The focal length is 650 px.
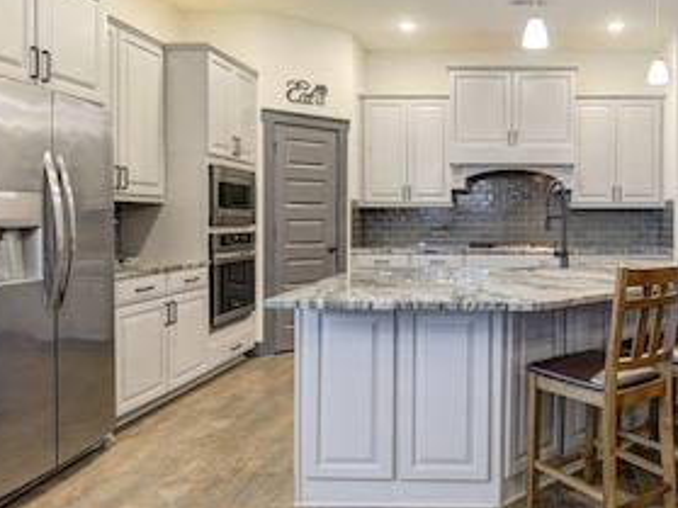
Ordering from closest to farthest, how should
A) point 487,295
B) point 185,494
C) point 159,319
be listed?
point 487,295, point 185,494, point 159,319

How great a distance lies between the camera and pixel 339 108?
6028 millimetres

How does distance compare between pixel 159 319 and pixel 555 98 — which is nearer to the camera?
pixel 159 319

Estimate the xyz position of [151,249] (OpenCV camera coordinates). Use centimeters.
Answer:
(-122, -5, 495)

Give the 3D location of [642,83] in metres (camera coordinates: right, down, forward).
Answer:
(3.01, -1.69, 5.87)

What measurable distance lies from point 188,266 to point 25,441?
1.70m

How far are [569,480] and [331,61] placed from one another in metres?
4.57

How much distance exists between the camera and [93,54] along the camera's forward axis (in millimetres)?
3549

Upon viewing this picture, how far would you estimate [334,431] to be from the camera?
2762 millimetres

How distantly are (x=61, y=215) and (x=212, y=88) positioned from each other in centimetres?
208

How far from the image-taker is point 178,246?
4899 mm

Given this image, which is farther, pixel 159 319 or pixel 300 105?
pixel 300 105

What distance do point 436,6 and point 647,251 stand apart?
3.07 m

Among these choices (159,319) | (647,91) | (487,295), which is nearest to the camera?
(487,295)

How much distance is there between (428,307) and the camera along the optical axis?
2373 mm

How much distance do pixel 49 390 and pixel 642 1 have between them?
15.0 feet

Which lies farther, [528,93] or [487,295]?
[528,93]

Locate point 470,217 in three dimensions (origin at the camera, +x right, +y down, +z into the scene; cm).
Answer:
(135, -37, 639)

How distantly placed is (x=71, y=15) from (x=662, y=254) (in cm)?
495

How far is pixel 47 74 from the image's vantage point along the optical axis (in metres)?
3.21

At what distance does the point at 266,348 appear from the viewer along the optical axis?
18.5 ft

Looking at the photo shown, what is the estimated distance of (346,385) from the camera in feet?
8.93

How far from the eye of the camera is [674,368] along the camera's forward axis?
2.41 metres
